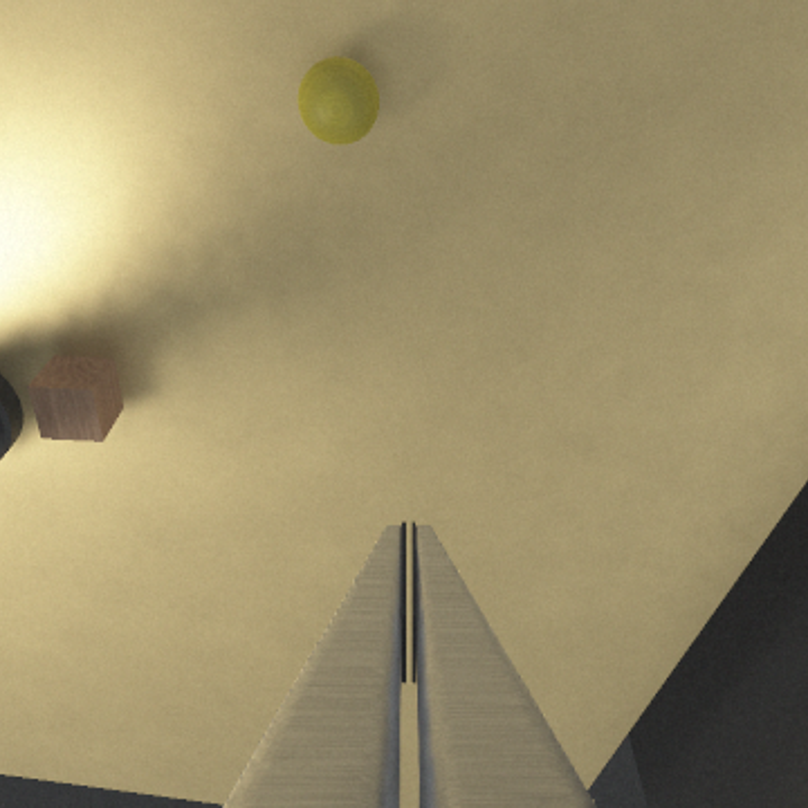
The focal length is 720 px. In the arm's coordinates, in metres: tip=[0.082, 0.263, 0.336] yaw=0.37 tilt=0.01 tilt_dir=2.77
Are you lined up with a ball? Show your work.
Ball: at (337, 99)
Spot straight below the gripper: (411, 143)
Offset right in the image ~ -0.034 m
Offset up in the image ~ 0.028 m
Image right, in the arm's axes = (cos(yaw), sin(yaw)) = (cos(0.37), sin(0.37)) = (0.932, 0.362)
Image up, in the arm's axes = (-sin(yaw), cos(yaw)) = (-0.362, 0.932)
Move = offset right * image right + offset up * image up = -0.034 * (0.932, 0.362) + 0.028 * (-0.362, 0.932) = (-0.042, 0.014) m
New position = tip + move = (0.082, 0.263) + (-0.042, 0.014) = (0.040, 0.277) m
Distance to move = sqrt((-0.042)**2 + 0.014**2) = 0.044 m
Lined up (within 0.02 m)? 0.044 >= 0.02, so no
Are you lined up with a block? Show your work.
Block: at (77, 398)
Spot straight below the gripper: (411, 143)
Offset right in the image ~ -0.197 m
Offset up in the image ~ -0.136 m
Image right, in the arm's axes = (cos(yaw), sin(yaw)) = (cos(0.37), sin(0.37)) = (0.932, 0.362)
Image up, in the arm's axes = (-sin(yaw), cos(yaw)) = (-0.362, 0.932)
Move = offset right * image right + offset up * image up = -0.197 * (0.932, 0.362) + (-0.136) * (-0.362, 0.932) = (-0.134, -0.198) m
New position = tip + move = (0.082, 0.263) + (-0.134, -0.198) = (-0.052, 0.065) m
Distance to move = sqrt((-0.134)**2 + (-0.198)**2) = 0.239 m
Lined up (within 0.02 m)? 0.239 >= 0.02, so no
